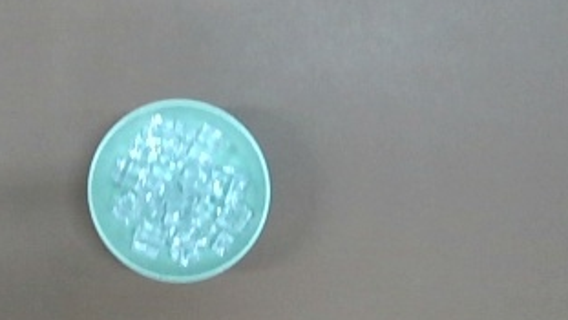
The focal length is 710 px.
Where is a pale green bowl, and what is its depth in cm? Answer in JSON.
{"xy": [243, 156], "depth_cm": 54.9}
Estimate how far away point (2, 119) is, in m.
0.568
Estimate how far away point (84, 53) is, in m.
0.563
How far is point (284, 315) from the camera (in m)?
0.586
